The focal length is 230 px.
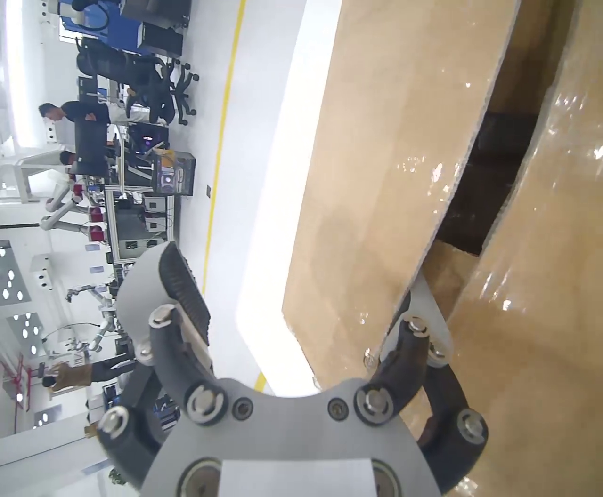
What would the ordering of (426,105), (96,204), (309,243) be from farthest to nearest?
(96,204) → (309,243) → (426,105)

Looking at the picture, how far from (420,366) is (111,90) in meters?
5.655

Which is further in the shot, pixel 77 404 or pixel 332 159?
pixel 77 404

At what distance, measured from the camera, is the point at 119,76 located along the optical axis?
2030 mm

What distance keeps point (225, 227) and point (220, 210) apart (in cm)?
19.0

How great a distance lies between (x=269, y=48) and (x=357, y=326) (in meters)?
1.881

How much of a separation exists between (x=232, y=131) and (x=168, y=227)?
2.032 meters

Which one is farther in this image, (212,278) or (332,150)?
(212,278)

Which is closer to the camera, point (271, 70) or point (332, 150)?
point (332, 150)

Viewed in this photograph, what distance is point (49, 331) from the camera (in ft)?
14.651

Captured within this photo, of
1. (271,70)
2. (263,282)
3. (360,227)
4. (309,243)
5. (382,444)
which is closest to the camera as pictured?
(382,444)

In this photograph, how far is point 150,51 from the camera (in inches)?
101.75

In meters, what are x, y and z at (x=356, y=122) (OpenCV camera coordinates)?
(0.037, -0.074, 0.128)

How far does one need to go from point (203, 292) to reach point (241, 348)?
106.2 centimetres

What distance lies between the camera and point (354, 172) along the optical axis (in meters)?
0.129

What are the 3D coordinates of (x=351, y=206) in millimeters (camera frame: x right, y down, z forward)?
(35, -26, 132)

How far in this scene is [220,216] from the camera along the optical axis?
87.85 inches

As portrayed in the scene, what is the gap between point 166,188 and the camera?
2.669 meters

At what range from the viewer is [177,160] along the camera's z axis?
2.565 meters

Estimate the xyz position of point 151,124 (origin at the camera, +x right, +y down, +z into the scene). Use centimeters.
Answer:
(-215.4, -193.4, 331.8)

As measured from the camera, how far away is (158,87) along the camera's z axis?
2.281 metres

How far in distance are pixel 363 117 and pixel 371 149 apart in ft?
0.069

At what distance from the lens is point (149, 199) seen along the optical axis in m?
3.016
